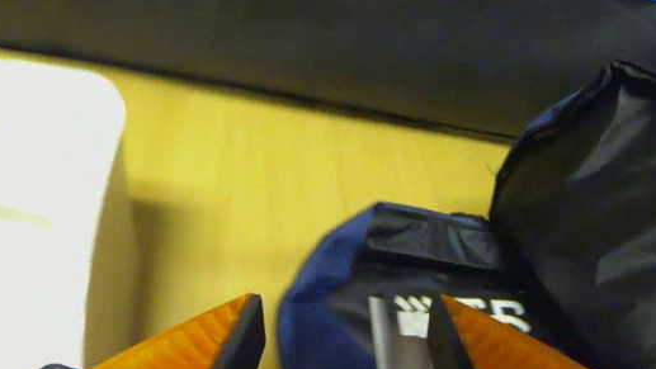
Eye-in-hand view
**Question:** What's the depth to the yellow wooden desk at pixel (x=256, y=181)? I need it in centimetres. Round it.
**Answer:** 45 centimetres

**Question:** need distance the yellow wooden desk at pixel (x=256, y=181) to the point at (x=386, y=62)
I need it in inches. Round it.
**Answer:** 8 inches

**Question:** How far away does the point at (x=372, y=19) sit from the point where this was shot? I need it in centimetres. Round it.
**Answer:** 39 centimetres

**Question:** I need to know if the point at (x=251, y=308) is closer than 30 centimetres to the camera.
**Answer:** yep

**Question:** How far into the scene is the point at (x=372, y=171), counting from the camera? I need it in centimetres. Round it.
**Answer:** 51 centimetres

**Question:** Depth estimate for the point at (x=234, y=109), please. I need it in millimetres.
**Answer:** 508 millimetres

